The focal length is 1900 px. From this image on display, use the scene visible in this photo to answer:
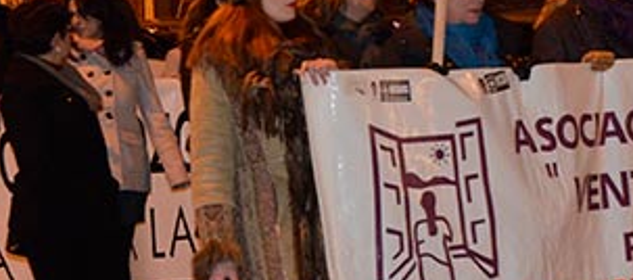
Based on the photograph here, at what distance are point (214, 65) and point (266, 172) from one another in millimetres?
382

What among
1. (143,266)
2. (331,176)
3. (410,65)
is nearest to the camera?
(331,176)

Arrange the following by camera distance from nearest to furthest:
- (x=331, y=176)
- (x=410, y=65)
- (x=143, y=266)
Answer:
(x=331, y=176) → (x=410, y=65) → (x=143, y=266)

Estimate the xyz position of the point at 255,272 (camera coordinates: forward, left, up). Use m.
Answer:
(6.07, 0.19, -0.42)

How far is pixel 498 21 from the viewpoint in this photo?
307 inches

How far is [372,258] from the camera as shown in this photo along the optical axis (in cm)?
601

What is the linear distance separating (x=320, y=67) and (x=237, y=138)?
374mm

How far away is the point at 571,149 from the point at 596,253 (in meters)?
0.39

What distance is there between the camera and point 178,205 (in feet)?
37.0

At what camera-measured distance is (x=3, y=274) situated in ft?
35.2

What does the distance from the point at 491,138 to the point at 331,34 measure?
1951mm

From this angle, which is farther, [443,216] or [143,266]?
[143,266]

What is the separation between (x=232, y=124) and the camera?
612 cm

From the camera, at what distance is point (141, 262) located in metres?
11.0

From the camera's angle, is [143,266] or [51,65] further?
[143,266]

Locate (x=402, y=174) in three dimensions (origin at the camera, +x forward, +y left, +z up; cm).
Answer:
(610, -27, -11)

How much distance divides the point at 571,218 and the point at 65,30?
2.68 metres

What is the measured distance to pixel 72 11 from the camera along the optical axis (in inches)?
346

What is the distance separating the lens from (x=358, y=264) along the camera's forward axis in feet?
19.6

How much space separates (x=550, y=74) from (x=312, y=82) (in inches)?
40.3

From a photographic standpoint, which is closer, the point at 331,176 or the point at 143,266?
the point at 331,176

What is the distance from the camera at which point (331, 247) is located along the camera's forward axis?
5.97 meters

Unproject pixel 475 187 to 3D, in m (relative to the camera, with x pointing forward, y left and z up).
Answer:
(6.27, -0.52, -0.16)
